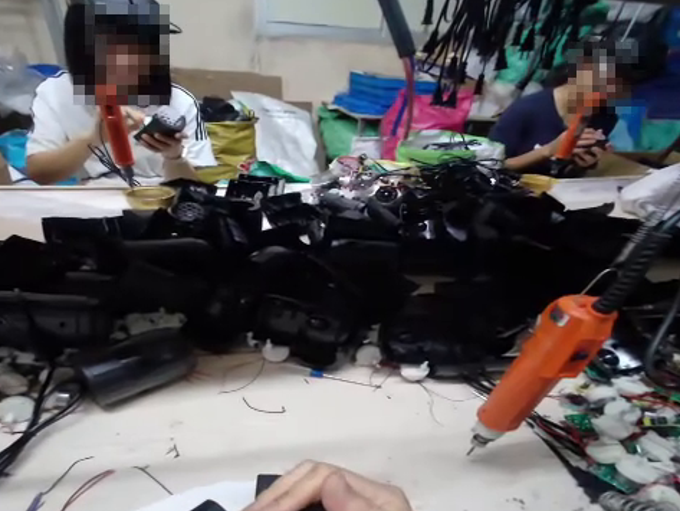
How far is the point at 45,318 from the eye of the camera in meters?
0.44

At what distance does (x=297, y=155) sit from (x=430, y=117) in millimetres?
754

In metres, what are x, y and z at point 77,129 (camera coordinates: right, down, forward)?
(-0.641, -0.392, 1.191)

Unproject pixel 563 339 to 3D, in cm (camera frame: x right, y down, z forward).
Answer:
(13.5, 6.9, 27.6)

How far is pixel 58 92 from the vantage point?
1.19 metres

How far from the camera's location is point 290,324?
55.1 centimetres

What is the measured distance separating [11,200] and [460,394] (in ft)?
3.35

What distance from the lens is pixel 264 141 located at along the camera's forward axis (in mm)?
2809

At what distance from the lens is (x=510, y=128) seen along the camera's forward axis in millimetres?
1731

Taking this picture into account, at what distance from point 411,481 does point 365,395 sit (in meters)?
0.13

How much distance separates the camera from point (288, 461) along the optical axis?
1.253 feet

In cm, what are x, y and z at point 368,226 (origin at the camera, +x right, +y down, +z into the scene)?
(4.8, -5.8, 84.0)

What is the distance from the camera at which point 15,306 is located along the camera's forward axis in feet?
1.47

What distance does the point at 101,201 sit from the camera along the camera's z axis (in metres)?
0.93

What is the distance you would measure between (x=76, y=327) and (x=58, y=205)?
24.39 inches

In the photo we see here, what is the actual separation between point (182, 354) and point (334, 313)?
195 mm

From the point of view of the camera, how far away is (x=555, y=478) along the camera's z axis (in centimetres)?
39.4
